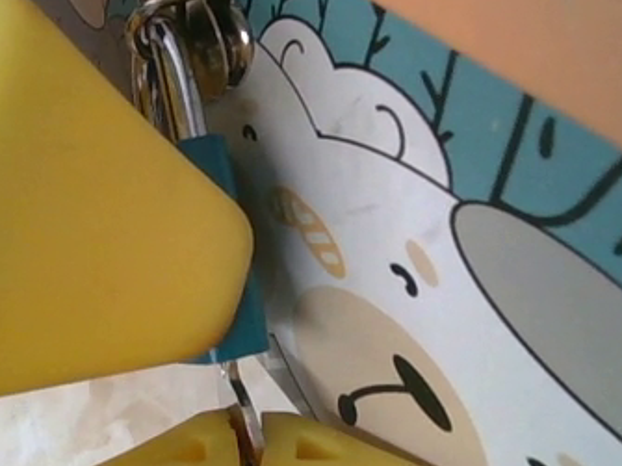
(1) distance camera the key at (242, 416)
Answer in a sentence.
Solution: The key at (242, 416) has a depth from the camera of 3.5 inches.
(2) For my depth test, please say which of point (270, 121) and point (606, 260) is the farther object. Answer in a sentence.
Solution: Of point (270, 121) and point (606, 260), the one sitting further away is point (270, 121).
(3) From the camera, how far is point (238, 143)? Answer in a sentence.
Solution: The photo places point (238, 143) at a depth of 3.6 inches.
(4) how far away is point (513, 271) from the camera in this shot
Answer in a sentence.
Solution: The distance from the camera to point (513, 271) is 2.3 inches.
(5) How long would a straight line from point (606, 260) to the key at (242, 416) be? Answer in a sentence.
Solution: The segment joining point (606, 260) and the key at (242, 416) has a length of 1.9 inches.
(6) Straight-line distance, point (327, 103) to point (513, 271)? Answer in a sentence.
Solution: Going straight from point (327, 103) to point (513, 271) covers 1.0 inches.
(7) how far point (270, 121) from point (238, 143)
Answer in a sentence.
Solution: The distance of point (270, 121) from point (238, 143) is about 0.3 inches.
